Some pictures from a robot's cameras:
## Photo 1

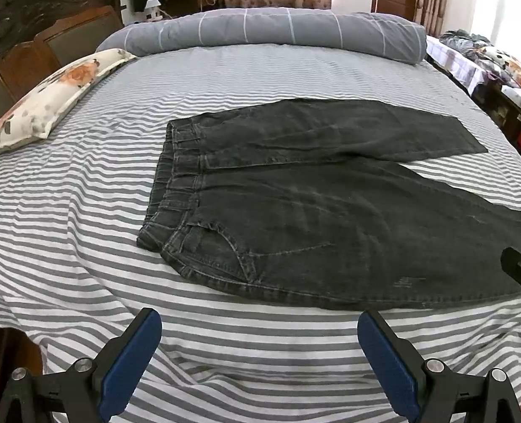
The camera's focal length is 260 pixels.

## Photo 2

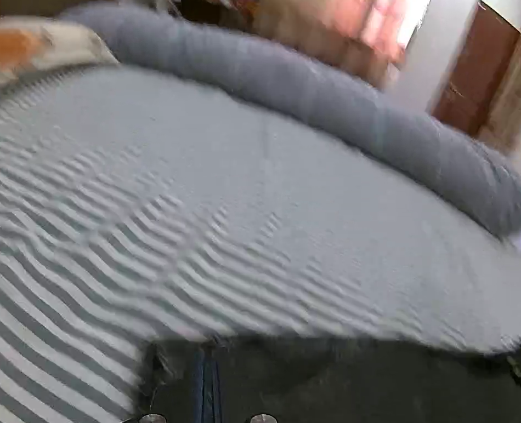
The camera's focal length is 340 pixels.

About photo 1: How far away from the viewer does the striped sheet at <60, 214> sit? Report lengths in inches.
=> 13.6 in
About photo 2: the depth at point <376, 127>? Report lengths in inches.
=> 31.6 in
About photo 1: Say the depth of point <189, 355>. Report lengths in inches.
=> 9.5 in
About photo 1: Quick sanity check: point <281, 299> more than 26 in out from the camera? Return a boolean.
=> False
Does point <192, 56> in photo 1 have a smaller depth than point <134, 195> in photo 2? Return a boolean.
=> False
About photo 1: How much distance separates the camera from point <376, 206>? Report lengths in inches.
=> 13.4 in
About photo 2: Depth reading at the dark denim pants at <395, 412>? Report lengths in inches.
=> 9.0 in
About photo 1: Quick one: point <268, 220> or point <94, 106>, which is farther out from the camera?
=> Point <94, 106>
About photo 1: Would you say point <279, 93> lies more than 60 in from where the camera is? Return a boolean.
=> False
